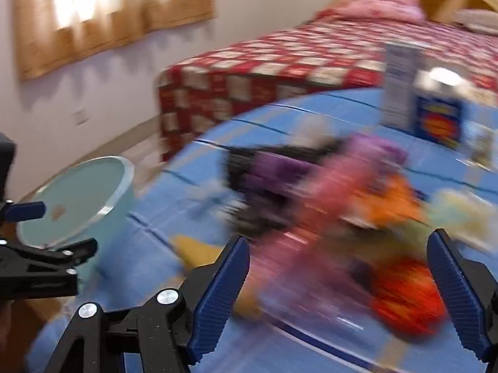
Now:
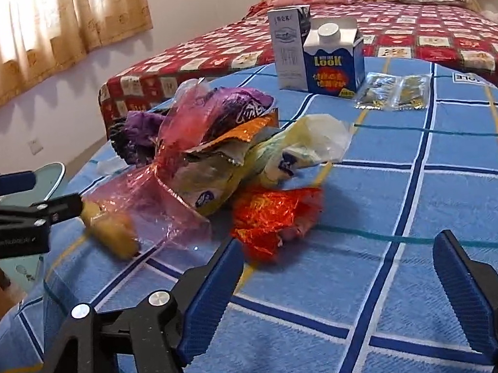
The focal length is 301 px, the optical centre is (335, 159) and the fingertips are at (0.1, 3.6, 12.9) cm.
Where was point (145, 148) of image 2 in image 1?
[274, 195]
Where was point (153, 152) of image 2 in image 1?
[285, 202]
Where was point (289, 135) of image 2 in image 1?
[465, 223]
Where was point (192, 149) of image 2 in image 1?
[354, 219]
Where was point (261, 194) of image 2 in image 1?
[409, 266]
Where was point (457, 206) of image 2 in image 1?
out of view
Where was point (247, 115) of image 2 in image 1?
[387, 172]
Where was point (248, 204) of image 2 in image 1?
[395, 275]
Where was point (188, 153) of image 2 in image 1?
[350, 223]
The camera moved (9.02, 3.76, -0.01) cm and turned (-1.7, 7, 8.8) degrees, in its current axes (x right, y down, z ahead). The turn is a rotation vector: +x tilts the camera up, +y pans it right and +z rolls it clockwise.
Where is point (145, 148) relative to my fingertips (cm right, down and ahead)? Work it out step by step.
Match in image 1: (274, 195)
Lens distortion: too large to triangulate
Depth: about 21.1 cm
Right of the camera: about -15.6 cm
Down from the camera: about -0.9 cm
Offset = (right, down, depth) - fingertips = (-15.6, -0.9, 21.1) - (0.1, 3.6, 12.9) = (-15.7, -4.5, 8.2) cm
If I closed now, would that point be between the fingertips? no
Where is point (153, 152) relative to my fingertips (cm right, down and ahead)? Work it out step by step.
Match in image 1: (285, 202)
Lens distortion: too large to triangulate
Depth: about 21.2 cm
Right of the camera: about -14.8 cm
Down from the camera: about -0.5 cm
Offset = (right, down, depth) - fingertips = (-14.8, -0.5, 21.2) - (0.1, 3.6, 12.9) = (-14.9, -4.1, 8.3) cm
If I closed now, would that point be between the fingertips? no
